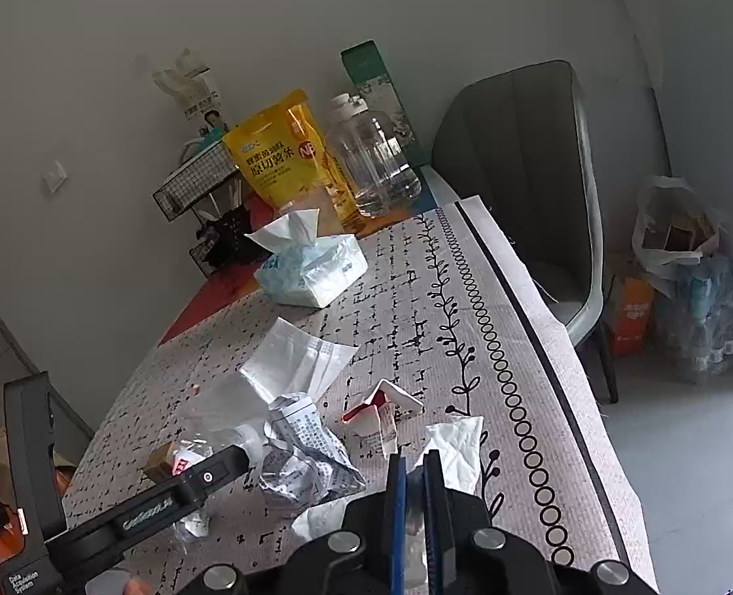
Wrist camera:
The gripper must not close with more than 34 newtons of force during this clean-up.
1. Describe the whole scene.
A table with a patterned cloth is strewn with crumpled wrappers, used-looking tissues and torn packaging, with a tissue pack, a yellow bag and a clear jug further back. A grey chair stands beside the table, and bags of items sit on the floor to the right. Black gripper parts are visible along the bottom and left of the view.
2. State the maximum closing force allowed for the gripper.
34 newtons
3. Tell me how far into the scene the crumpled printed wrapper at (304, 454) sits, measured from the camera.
It's roughly 8.0 inches from the lens.
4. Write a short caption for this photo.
Cluttered table awaiting a tidy-up
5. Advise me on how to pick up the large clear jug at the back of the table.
Grip it firmly around its body and keep it upright as you lift, in case it holds liquid.
